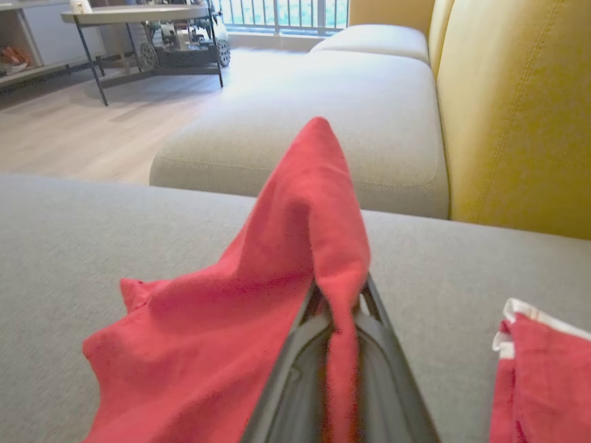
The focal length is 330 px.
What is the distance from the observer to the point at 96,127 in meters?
1.81

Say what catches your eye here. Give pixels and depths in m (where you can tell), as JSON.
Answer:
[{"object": "garment", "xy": [309, 197]}, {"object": "low table", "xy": [135, 16], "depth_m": 1.944}]

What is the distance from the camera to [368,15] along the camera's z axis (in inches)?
97.83

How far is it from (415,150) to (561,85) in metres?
0.27

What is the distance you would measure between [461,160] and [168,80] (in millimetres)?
2521

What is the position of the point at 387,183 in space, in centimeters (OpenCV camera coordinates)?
(15.8, -6.5, 56.2)

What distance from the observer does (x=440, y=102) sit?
0.94 m

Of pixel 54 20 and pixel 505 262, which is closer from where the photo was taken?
pixel 505 262

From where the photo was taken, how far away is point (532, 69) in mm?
378

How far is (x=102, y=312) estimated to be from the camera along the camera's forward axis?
278mm

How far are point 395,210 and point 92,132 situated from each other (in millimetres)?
1696

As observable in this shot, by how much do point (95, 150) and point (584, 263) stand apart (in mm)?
1761

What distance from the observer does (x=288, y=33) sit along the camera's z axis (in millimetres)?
3722

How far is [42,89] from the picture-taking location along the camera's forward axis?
97.09 inches

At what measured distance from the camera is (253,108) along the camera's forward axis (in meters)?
0.80

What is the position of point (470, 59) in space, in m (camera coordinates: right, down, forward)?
(0.346, -0.322, 0.639)

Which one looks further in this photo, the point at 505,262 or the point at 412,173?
the point at 412,173

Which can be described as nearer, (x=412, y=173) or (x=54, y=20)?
(x=412, y=173)
